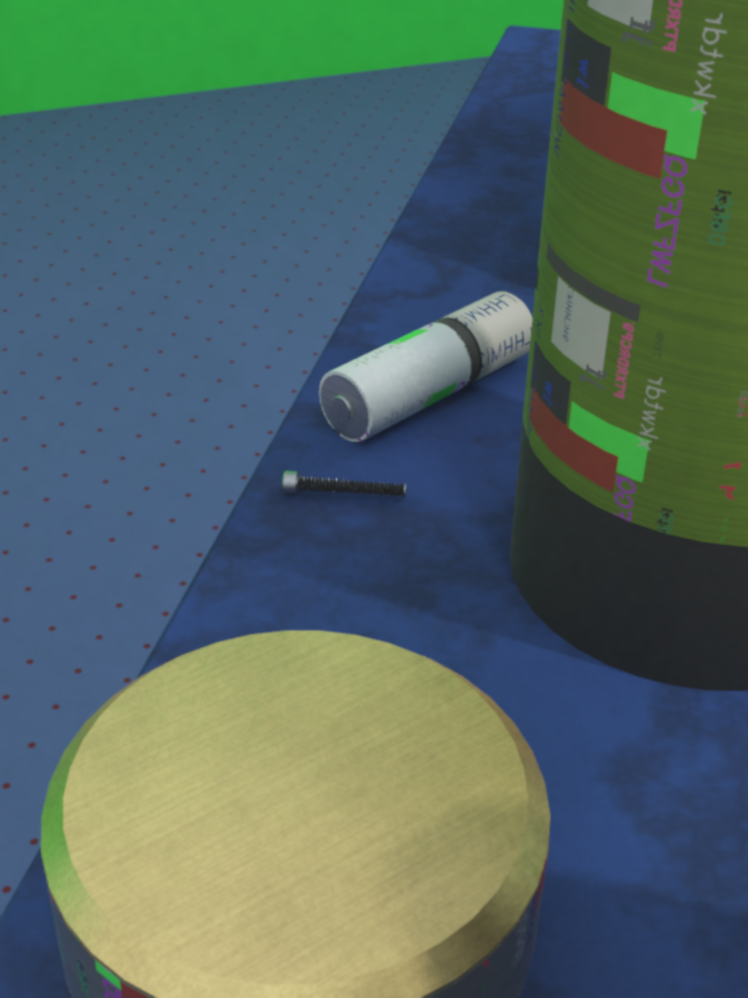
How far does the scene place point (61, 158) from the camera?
8.299ft

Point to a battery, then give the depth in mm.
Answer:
(425, 365), 372 mm

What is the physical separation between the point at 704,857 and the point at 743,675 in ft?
0.161

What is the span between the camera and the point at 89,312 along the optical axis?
2.030m

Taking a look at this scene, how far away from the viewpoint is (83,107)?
2.756m

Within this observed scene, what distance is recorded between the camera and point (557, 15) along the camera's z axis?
10.156 feet

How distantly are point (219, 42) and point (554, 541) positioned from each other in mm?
2717

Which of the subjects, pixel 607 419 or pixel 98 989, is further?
pixel 607 419

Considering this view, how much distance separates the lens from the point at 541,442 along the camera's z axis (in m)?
0.292

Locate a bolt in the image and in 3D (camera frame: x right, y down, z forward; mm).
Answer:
(336, 486), at (-10, -3, 348)

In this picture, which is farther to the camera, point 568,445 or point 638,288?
point 568,445

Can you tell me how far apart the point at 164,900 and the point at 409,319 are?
261 mm

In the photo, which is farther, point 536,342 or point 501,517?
point 501,517

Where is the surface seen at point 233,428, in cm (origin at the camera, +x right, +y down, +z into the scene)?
(-18.7, -9.4, 177.3)

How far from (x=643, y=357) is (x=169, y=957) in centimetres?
13.8

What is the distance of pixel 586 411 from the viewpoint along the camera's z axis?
27.3cm

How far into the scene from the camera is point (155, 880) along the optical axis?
207 mm

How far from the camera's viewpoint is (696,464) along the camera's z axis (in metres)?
0.262

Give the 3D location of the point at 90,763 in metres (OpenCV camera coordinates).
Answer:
(-0.048, 0.045, 0.226)
